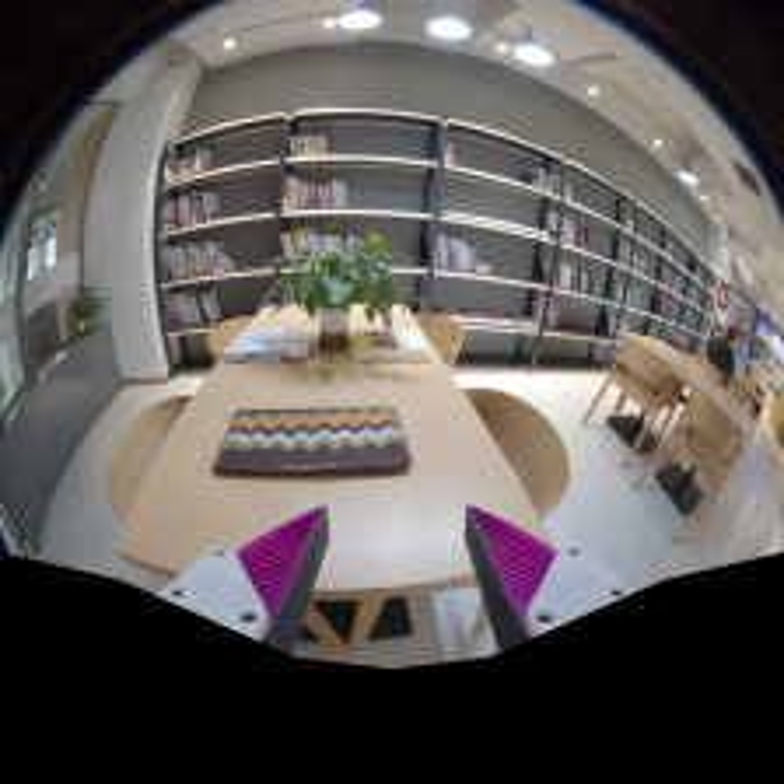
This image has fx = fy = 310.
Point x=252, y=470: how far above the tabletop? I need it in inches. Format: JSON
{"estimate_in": 0.7}
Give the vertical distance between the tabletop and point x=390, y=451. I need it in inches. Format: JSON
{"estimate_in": 0.8}
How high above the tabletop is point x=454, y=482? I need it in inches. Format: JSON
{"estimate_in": 0.0}
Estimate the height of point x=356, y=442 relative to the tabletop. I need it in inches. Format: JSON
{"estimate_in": 0.7}
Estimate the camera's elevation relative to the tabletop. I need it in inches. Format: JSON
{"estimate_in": 15.1}
